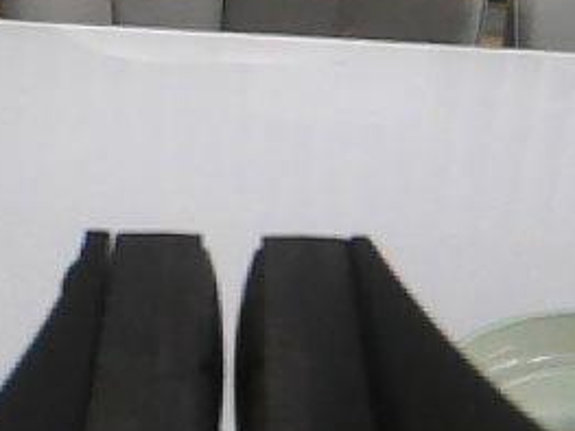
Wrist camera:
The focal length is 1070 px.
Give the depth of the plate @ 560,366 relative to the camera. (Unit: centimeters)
approx. 46 centimeters

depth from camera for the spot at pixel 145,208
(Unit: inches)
approx. 23 inches

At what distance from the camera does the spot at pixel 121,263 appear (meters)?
approx. 0.10 meters

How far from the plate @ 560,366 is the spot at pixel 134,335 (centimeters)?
approx. 39 centimeters

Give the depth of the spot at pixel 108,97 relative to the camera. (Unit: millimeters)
approx. 735 millimeters

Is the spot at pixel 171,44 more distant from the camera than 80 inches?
no

